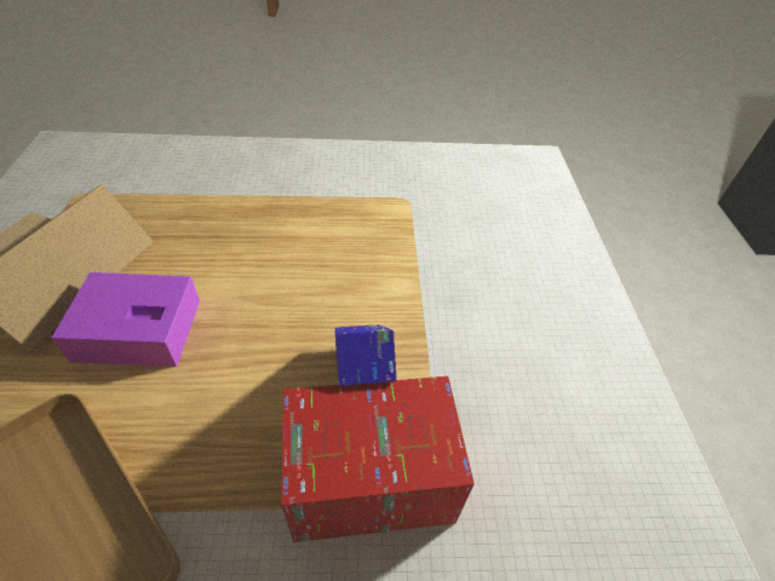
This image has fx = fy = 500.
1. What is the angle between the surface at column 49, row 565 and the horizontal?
approximately 0 deg
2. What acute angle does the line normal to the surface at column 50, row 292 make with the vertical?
approximately 57 deg
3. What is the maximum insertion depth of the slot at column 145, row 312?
approximately 0.9 cm
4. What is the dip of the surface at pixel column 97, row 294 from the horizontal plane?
approximately 0 deg
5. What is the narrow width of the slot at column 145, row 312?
approximately 1.6 cm
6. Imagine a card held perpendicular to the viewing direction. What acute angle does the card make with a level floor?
approximately 42 deg
